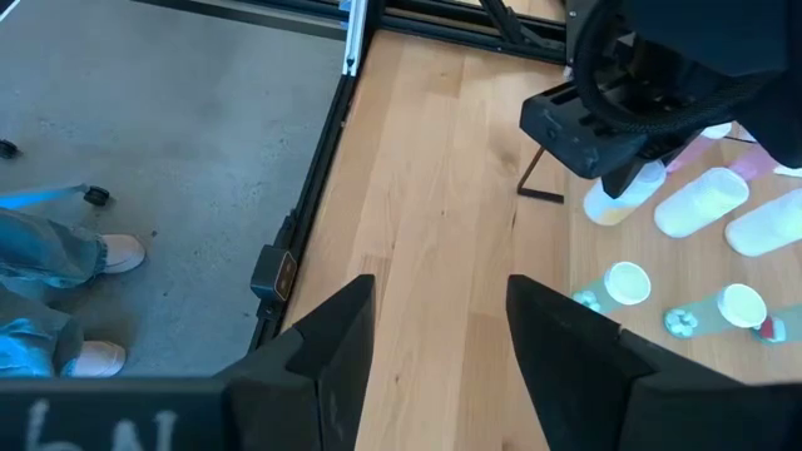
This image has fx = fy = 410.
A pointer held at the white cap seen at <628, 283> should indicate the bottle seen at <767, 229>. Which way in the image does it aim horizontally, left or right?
right
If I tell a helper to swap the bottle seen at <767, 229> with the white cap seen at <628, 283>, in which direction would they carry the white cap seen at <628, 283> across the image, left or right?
right
